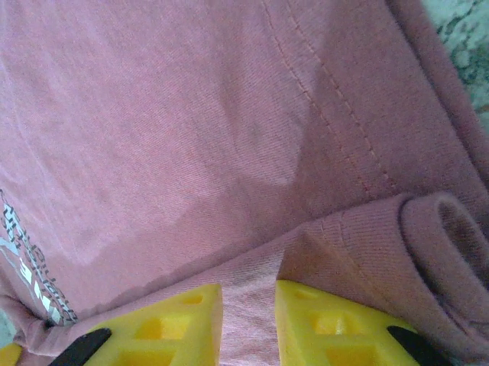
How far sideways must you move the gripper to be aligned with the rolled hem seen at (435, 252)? right 1.3 in
